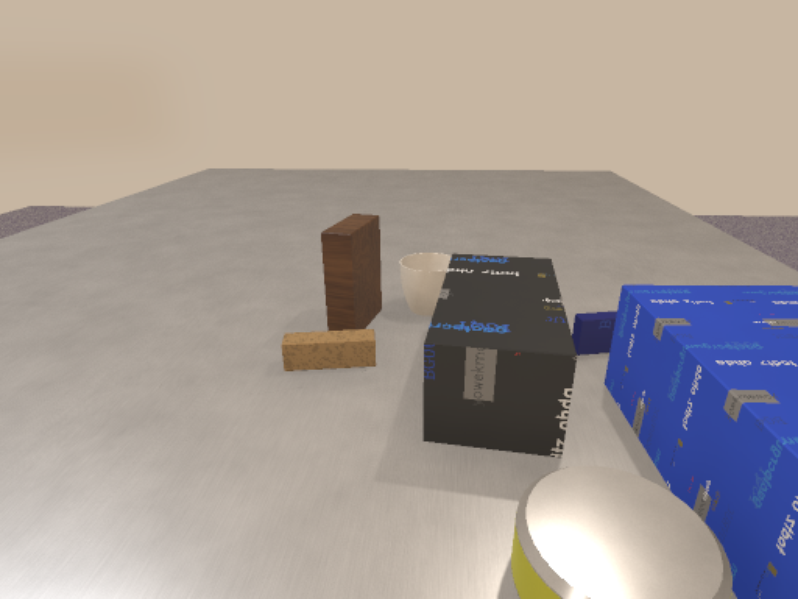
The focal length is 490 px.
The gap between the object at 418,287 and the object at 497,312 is 1.6 centimetres.
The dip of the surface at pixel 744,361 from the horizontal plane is 0 degrees.
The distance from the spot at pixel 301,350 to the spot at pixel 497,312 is 16.0 centimetres.
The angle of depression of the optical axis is 23 degrees.
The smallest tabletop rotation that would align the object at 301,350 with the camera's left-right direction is 5 degrees.
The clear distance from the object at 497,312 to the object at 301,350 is 5.1 centimetres.
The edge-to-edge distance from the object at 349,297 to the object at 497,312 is 7.4 centimetres.
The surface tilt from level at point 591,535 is 0 degrees.
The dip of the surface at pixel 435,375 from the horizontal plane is 90 degrees.
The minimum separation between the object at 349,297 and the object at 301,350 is 2.8 centimetres.
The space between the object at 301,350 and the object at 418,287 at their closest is 8.0 centimetres.
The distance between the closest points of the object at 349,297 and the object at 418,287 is 1.9 centimetres.
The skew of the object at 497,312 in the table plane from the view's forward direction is 11 degrees.
